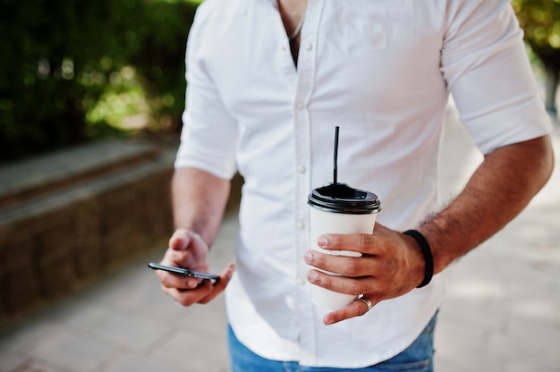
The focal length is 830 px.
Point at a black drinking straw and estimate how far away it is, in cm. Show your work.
Position in the image: (335, 156)
Endpoints: (335, 183), (337, 126)
Span in the image = √((337 − 335)² + (183 − 126)²) = 57 px
Physical span ≈ 7.1 cm
Distance = focal length × physical span ÷ span in the image = 830 × 7.1 ÷ 57 = 103.4 cm
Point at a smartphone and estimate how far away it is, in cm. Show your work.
Position in the image: (184, 272)
Endpoints: (148, 264), (219, 279)
Span in the image = √((219 − 148)² + (279 − 264)²) = 73 px
Physical span ≈ 10.7 cm
Distance = focal length × physical span ÷ span in the image = 830 × 10.7 ÷ 73 = 121.7 cm
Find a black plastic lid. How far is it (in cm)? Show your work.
Position in the image: (343, 199)
Endpoints: (309, 196), (380, 204)
Span in the image = √((380 − 309)² + (204 − 196)²) = 71 px
Physical span ≈ 8.3 cm
Distance = focal length × physical span ÷ span in the image = 830 × 8.3 ÷ 71 = 97.0 cm
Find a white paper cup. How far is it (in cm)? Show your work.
Position in the image: (339, 221)
Endpoints: (326, 308), (346, 185)
Span in the image = √((346 − 326)² + (308 − 185)²) = 125 px
Physical span ≈ 14.5 cm
Distance = focal length × physical span ÷ span in the image = 830 × 14.5 ÷ 125 = 96.3 cm
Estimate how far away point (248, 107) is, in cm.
127.0
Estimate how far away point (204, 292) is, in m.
1.25
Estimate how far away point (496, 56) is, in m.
1.09
